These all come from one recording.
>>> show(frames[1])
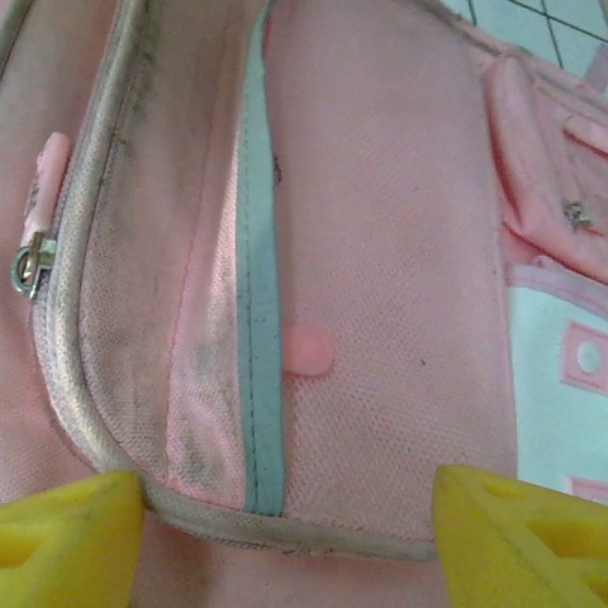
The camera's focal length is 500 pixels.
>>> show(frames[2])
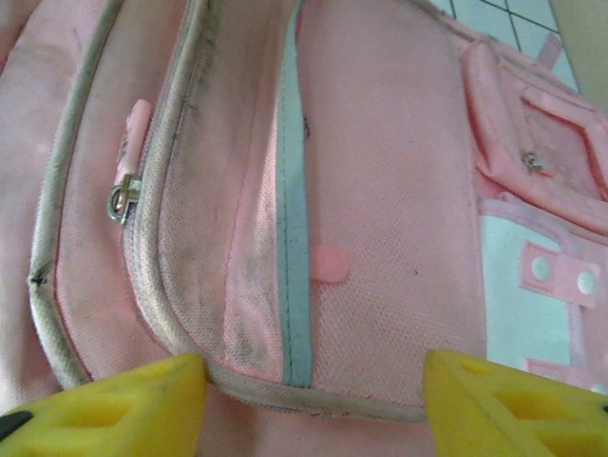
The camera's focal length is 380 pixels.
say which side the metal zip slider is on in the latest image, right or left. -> left
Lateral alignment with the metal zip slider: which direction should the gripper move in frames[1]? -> left
